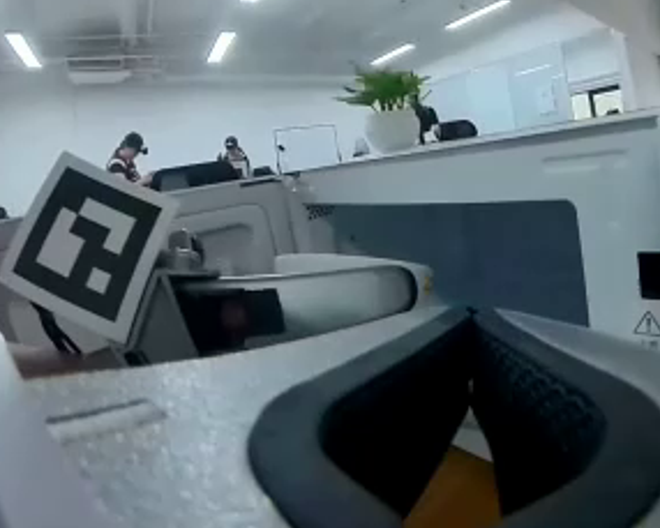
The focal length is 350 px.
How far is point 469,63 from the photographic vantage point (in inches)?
178.24

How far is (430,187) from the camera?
0.657 ft

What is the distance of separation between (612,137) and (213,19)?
5.849m

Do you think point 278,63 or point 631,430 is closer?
point 631,430

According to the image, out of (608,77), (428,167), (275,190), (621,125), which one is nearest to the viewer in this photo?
(621,125)

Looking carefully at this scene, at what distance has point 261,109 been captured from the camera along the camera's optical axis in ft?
19.306

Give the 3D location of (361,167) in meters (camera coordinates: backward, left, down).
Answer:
(-0.256, -0.021, -0.070)

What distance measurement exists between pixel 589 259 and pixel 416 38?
19.417ft

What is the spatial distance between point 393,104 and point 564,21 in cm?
495.3

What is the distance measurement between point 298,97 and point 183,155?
2154 millimetres

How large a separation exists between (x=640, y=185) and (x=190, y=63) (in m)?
6.503

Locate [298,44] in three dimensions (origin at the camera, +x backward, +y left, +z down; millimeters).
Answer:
(-5286, 752, -3509)

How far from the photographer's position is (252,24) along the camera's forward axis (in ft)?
15.294

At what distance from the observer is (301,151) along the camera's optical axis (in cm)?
620.3

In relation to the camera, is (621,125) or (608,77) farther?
(608,77)

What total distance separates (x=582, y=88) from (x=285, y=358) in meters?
5.212

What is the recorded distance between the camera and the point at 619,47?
2632 millimetres

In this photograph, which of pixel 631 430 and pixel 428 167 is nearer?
pixel 631 430

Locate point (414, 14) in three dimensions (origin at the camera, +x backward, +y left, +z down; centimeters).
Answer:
(-421.2, -100.3, -362.3)

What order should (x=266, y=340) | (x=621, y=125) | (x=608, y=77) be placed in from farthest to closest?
(x=608, y=77)
(x=266, y=340)
(x=621, y=125)

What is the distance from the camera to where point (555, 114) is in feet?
12.546

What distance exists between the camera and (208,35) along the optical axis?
4921 millimetres

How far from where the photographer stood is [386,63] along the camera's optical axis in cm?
534.4
